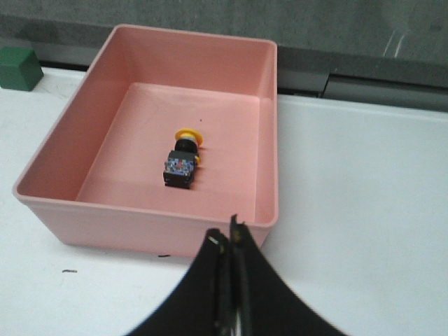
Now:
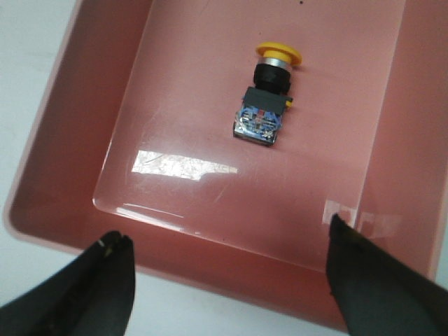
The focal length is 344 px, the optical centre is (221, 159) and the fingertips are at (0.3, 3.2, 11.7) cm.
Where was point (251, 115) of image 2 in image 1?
[174, 163]
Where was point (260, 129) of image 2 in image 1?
[180, 170]
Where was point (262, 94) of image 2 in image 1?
[180, 152]
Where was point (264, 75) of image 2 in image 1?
[181, 144]
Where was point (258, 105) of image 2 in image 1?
[177, 157]
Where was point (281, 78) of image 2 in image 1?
[191, 145]
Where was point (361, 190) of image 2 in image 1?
[254, 207]
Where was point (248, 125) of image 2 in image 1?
[172, 169]
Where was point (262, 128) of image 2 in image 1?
[181, 169]
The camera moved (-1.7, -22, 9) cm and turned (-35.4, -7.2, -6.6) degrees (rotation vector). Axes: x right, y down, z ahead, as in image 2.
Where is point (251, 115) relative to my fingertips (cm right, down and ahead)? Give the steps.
Match in image 1: (174, 163)
Lens distortion: small
Without the rotation = (174, 163) rotated by (35.4, 7.2, 6.6) degrees = (228, -82)
Disparity in y = -82 − 115 = -197 px
Pixels from centre = -82 − 159 = -241 px
Depth = (focal length × move down − pixels from centre × move ahead) / disparity = (344 × (-22) − (-241) × 9) / (-197) = (-7568 − (-2169)) / (-197) = -5399 / (-197) = 27.4 cm
Right of the camera = (x − centre x) × depth / focal length = (251 − 221) × 27.4 / 344 = 2.4 cm
Down from the camera = (y − centre y) × depth / focal length = (115 − 159) × 27.4 / 344 = -3.5 cm
From the fingertips = (right, down, depth) − fingertips = (2.4, -3.5, 27.4) − (0.3, 3.2, 11.7) = (2.1, -6.7, 15.7) cm
Between the fingers? no
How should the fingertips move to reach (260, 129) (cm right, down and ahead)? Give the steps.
Match in image 1: (180, 170)
Lens distortion: small
Without the rotation = (180, 170) rotated by (35.4, 7.2, 6.6) degrees = (234, -72)
Disparity in y = -72 − 129 = -201 px
Pixels from centre = -72 − 159 = -231 px
Depth = (focal length × move down − pixels from centre × move ahead) / disparity = (344 × (-22) − (-231) × 9) / (-201) = (-7568 − (-2079)) / (-201) = -5489 / (-201) = 27.3 cm
Right of the camera = (x − centre x) × depth / focal length = (260 − 221) × 27.3 / 344 = 3.1 cm
Down from the camera = (y − centre y) × depth / focal length = (129 − 159) × 27.3 / 344 = -2.4 cm
From the fingertips = (right, down, depth) − fingertips = (3.1, -2.4, 27.3) − (0.3, 3.2, 11.7) = (2.8, -5.6, 15.6) cm
Between the fingers? no
